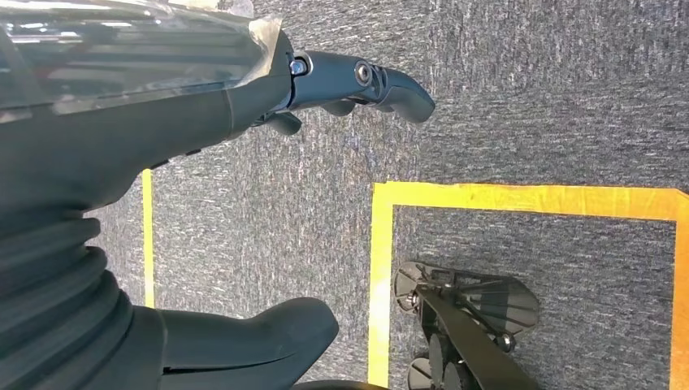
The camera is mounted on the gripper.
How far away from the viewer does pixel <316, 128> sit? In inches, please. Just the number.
25.7

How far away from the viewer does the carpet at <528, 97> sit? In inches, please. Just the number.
19.6

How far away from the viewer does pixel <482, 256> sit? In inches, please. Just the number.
20.8

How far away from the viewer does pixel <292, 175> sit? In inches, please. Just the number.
26.8

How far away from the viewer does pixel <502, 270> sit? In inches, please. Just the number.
20.3

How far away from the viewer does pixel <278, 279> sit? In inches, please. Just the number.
27.3

